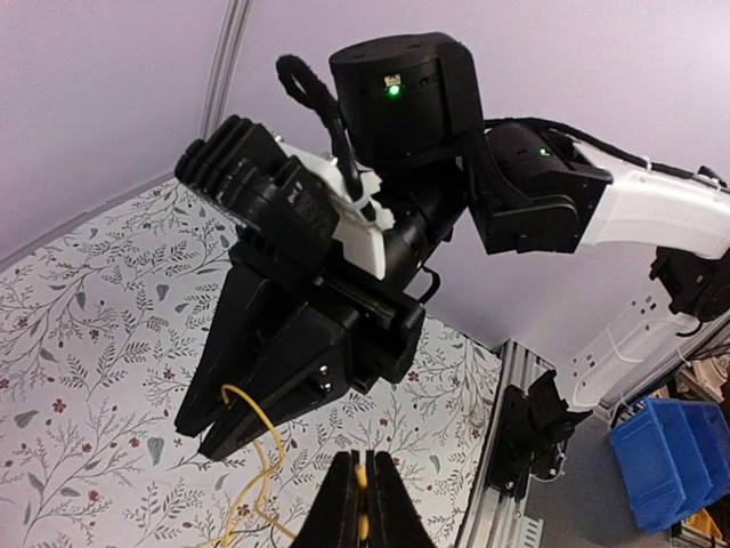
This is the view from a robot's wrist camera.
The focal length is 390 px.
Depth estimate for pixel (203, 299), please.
It's 517 millimetres away.
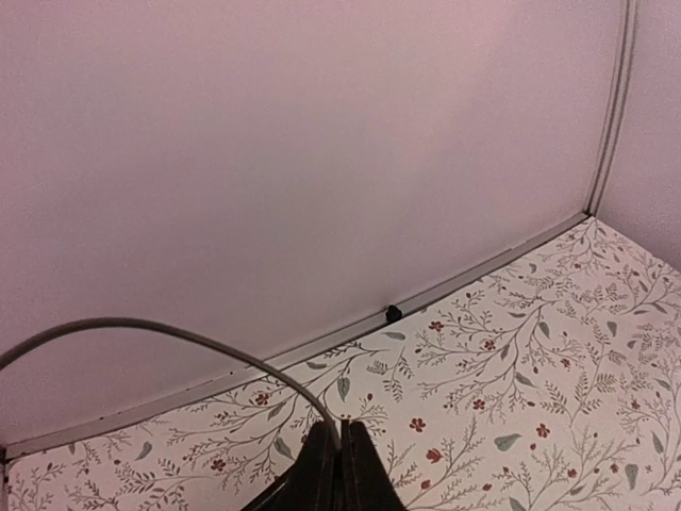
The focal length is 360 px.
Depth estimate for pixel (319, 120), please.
It's 320 millimetres away.
